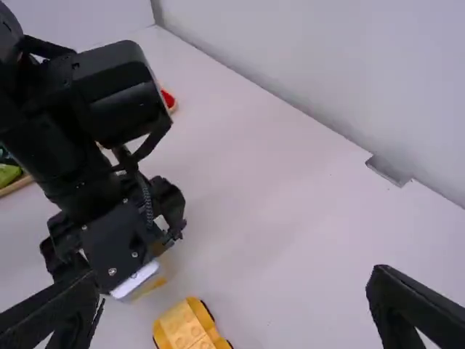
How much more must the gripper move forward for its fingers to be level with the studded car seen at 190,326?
~11.1 cm
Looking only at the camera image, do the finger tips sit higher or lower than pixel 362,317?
higher
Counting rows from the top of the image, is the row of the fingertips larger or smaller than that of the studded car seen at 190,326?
smaller
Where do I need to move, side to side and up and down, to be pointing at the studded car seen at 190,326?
4.2 cm to the left; 17.4 cm down
